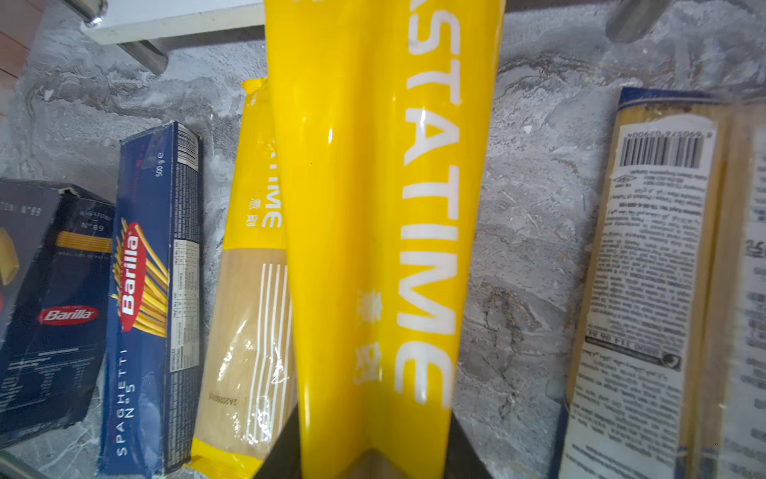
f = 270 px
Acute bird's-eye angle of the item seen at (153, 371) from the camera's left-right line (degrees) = 80
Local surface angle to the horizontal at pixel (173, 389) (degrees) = 71
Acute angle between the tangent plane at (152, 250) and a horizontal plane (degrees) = 22
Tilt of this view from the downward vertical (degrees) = 16
